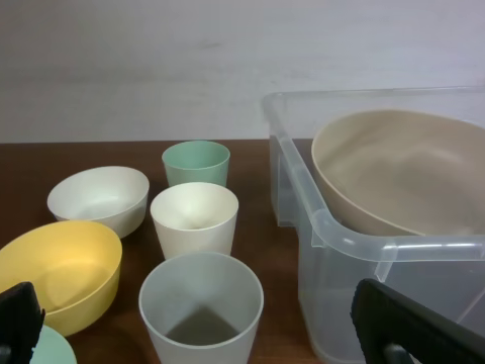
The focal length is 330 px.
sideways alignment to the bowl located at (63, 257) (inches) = left 5.7
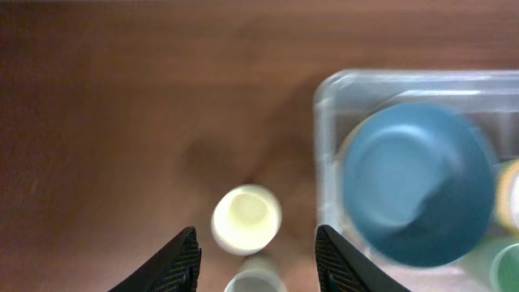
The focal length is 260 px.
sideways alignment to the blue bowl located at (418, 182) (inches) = right 8.8
